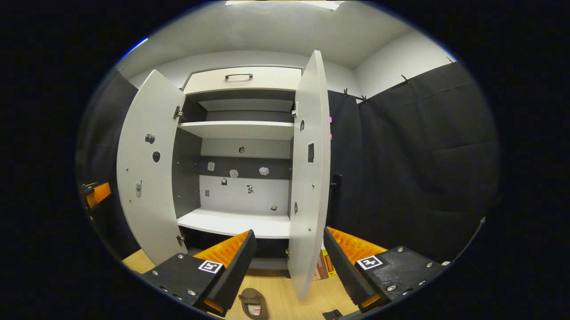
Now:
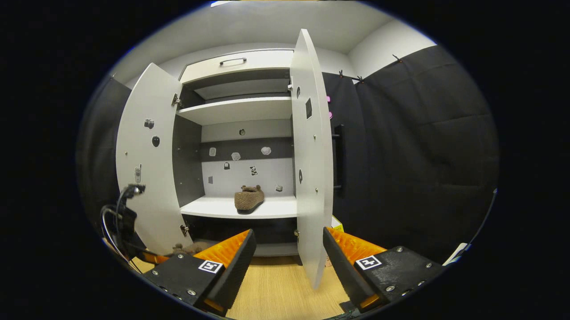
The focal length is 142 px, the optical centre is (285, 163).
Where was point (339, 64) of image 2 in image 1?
[345, 81]
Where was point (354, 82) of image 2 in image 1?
[358, 101]
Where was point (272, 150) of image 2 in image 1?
[270, 170]
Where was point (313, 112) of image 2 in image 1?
[315, 156]
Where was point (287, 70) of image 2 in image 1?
[293, 93]
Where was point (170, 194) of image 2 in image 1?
[168, 207]
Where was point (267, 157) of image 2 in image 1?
[264, 177]
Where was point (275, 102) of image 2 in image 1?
[278, 127]
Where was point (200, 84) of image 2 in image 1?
[203, 96]
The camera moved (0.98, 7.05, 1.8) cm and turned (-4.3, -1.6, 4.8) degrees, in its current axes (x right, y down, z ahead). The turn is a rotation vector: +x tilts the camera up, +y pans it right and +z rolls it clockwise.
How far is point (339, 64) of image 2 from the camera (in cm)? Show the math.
In image 1: (345, 81)
Lens distortion: too large to triangulate
Depth: about 138.5 cm
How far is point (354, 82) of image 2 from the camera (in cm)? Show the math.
In image 1: (358, 101)
Lens distortion: too large to triangulate
Depth: about 101.1 cm
